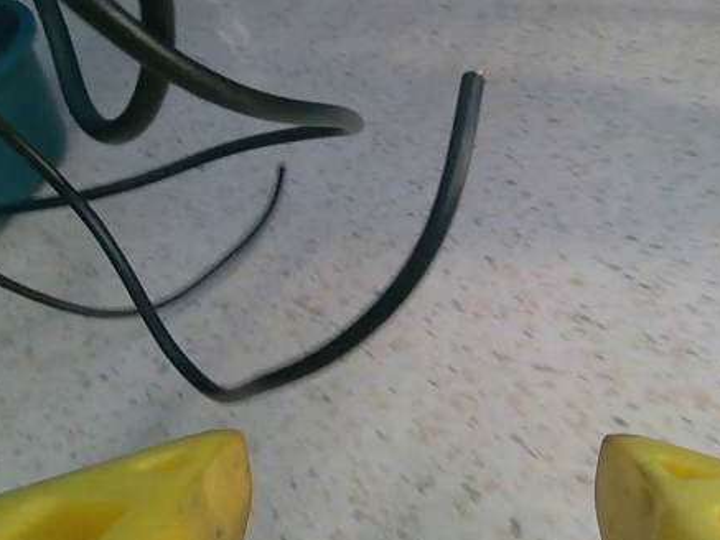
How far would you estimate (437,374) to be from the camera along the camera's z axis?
0.720ft

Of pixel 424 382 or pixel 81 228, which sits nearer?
pixel 424 382

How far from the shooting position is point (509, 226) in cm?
26.1

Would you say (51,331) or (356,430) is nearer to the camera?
(356,430)

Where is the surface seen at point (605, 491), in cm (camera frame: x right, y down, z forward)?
(3.5, 3.1, 8.9)

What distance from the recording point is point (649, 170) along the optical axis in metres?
0.273

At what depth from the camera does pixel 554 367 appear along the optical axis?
8.47 inches

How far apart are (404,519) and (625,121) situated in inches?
8.42

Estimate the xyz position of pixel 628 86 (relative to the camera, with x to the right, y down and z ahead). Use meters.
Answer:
(0.139, -0.095, 0.316)

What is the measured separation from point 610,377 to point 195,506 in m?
0.167

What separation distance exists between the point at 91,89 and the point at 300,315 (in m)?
0.213

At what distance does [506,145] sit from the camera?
29.5 cm

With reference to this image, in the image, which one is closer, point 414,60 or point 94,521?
point 94,521

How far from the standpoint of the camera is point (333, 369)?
8.90 inches

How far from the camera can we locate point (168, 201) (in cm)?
29.4

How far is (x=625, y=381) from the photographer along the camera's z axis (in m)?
0.208

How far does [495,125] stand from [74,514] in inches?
10.59
